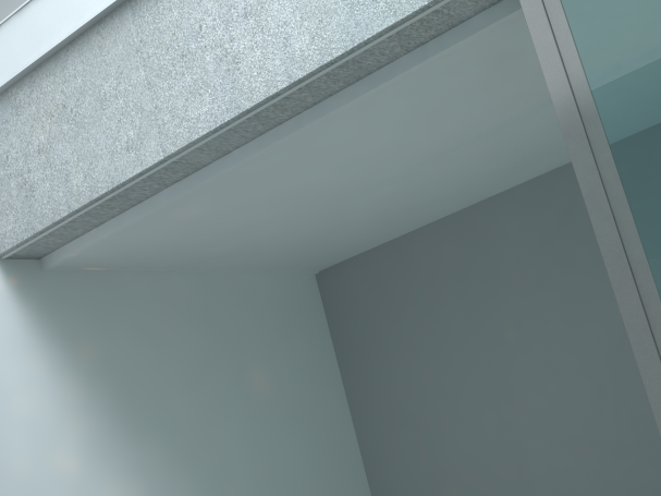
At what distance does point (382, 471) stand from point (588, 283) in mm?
1560

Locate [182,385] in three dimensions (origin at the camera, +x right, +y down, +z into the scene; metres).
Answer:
(-0.68, 0.63, 4.48)

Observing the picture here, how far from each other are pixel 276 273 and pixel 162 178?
5.81 feet

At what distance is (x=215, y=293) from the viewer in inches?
191

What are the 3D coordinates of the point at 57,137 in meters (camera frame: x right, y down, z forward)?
(-1.03, -0.42, 3.73)

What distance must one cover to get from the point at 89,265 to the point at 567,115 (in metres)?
2.47

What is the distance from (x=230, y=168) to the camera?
3462 mm

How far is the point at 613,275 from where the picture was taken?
2357 mm

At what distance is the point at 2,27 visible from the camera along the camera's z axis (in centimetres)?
393

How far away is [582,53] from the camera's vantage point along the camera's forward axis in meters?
2.44

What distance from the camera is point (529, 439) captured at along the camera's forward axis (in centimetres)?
465

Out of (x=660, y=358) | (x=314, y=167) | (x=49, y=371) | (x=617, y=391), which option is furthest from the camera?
(x=617, y=391)

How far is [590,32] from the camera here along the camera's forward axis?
7.96ft

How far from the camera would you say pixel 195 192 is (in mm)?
3646

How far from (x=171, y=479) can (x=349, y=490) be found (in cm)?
120

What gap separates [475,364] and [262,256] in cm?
120

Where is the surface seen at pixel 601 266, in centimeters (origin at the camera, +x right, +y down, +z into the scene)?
(127, 9, 445)

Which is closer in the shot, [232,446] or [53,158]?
[53,158]

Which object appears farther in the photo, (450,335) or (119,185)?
(450,335)

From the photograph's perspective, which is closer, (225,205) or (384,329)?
(225,205)

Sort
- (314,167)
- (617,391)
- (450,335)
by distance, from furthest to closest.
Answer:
(450,335) → (617,391) → (314,167)

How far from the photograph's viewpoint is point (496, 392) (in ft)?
15.7

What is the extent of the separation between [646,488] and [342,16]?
8.71 ft
